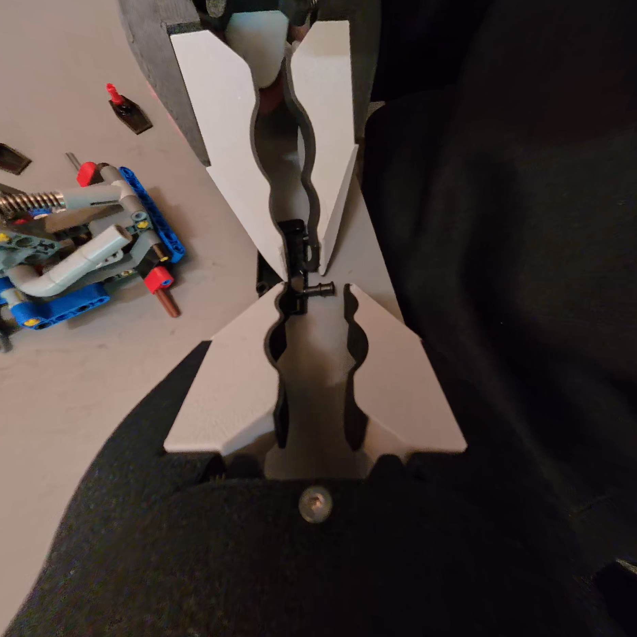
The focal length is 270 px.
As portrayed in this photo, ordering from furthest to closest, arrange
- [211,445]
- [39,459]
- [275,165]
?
[275,165], [39,459], [211,445]

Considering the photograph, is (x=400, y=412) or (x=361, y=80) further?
(x=361, y=80)

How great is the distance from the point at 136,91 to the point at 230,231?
12.2cm

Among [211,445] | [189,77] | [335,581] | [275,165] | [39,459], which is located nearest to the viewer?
[335,581]

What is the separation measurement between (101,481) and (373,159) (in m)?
0.221

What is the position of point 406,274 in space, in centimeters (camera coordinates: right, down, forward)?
(5.5, -2.7, 17.1)

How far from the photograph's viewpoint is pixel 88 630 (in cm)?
3.8

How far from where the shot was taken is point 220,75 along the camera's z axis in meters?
0.101

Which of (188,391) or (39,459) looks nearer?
(188,391)

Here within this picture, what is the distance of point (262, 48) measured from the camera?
119 mm

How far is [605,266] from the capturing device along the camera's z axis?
4.70 inches

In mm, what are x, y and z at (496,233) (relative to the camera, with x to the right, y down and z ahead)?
(96, -46, 147)

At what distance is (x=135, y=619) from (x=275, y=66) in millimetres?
182

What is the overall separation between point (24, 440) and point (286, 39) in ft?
0.704

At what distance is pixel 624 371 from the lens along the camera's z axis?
11.9 cm

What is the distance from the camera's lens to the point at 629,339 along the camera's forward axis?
0.116 metres

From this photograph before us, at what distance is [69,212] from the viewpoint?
0.117 meters

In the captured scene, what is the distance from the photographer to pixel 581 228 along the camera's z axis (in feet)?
0.406

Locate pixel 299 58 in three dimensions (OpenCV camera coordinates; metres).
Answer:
(-0.007, -0.100, 0.104)

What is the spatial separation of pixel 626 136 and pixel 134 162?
24.6cm

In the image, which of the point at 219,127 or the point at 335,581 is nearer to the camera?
the point at 335,581

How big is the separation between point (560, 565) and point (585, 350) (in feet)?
0.391

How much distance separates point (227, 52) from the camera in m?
0.099
